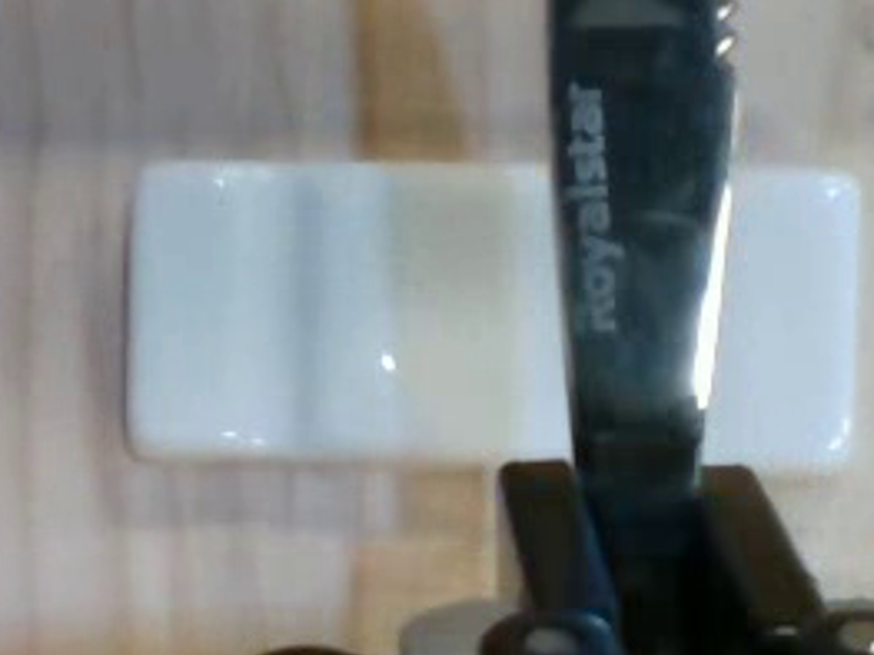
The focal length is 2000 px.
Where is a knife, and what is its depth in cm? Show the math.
Pixel: (643, 78)
Opposite edges: (548, 22), (727, 15)
Apparent size = √((727 - 548)² + (22 - 15)²) = 179 px
True size ≈ 1.4 cm
Distance from the camera = focal length × true size / apparent size = 2000 × 1.4 / 179 = 15.6 cm
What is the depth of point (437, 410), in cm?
28.9
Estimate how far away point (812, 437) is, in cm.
27.9
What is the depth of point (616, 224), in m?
0.17
